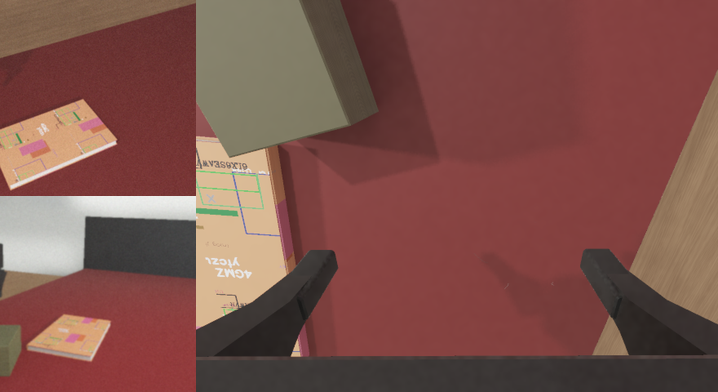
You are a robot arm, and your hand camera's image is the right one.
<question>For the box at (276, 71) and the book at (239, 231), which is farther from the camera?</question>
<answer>The book, I'd say.</answer>
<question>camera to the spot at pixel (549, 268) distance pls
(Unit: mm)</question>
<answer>Around 234 millimetres.</answer>
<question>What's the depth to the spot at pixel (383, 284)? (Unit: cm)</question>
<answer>Maybe 23.7 centimetres.</answer>
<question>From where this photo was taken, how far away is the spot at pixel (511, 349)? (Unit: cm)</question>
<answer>Roughly 27.0 centimetres from the viewpoint.</answer>
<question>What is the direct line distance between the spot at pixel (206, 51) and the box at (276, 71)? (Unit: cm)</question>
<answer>Roughly 2.8 centimetres.</answer>
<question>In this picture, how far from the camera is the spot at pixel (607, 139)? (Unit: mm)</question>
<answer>Maybe 192 millimetres.</answer>
